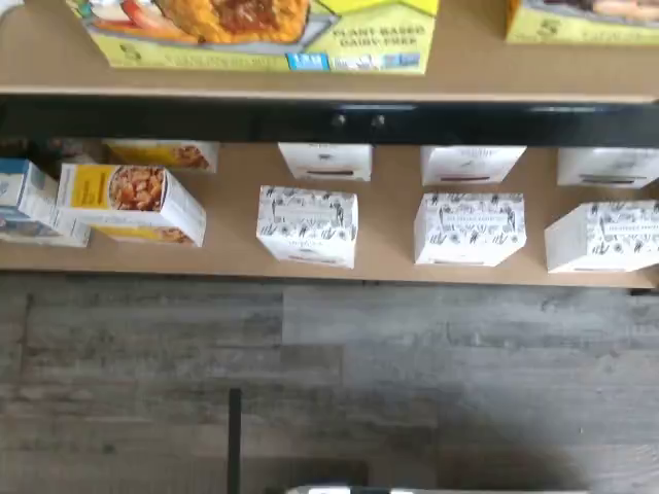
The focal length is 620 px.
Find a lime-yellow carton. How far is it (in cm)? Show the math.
Position in the image: (381, 36)
Edge pixels: (92, 37), (431, 37)
Span in pixels = 431 - 92 = 339 px
Real span ≈ 15.1 cm
Depth = focal length × real span / span in pixels = 620 × 15.1 / 339 = 27.6 cm
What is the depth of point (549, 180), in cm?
94.0
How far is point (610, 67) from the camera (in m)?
0.295
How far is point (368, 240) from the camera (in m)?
0.945
